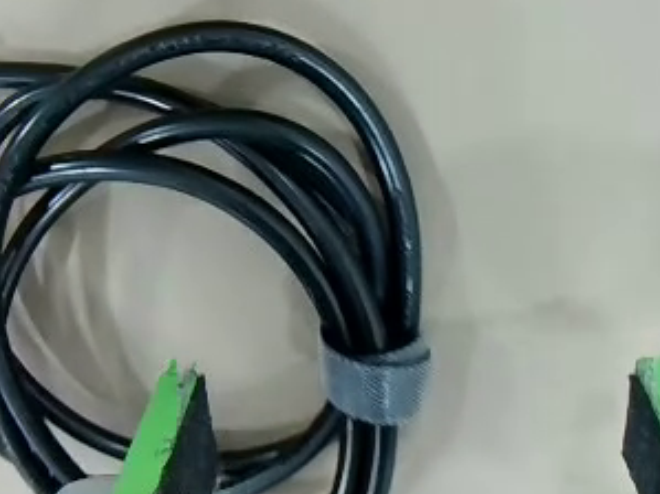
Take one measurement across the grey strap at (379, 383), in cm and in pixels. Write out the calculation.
Actual size: about 1.9 cm
Endpoints: (328, 391), (426, 377)
Size in pixels = sqrt((426 - 328)^2 + (391 - 377)^2) = 99 px
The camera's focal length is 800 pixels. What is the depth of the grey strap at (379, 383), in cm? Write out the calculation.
Depth = focal length * actual size / size in pixels = 800 * 1.9 / 99 = 15.4 cm
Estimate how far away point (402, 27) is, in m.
0.154
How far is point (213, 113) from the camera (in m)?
0.149
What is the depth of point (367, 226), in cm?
15.5
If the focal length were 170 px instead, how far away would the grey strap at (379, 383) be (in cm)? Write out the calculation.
Depth = focal length * actual size / size in pixels = 170 * 1.9 / 99 = 3.3 cm
